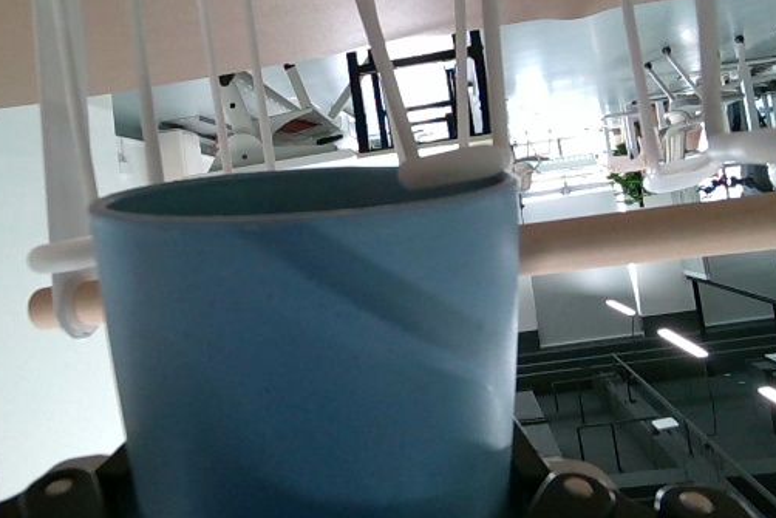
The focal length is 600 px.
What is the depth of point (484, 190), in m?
0.092
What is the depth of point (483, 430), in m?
0.097
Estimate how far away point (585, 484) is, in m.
0.106
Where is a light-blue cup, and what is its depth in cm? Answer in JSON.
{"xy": [314, 336], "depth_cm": 8.1}
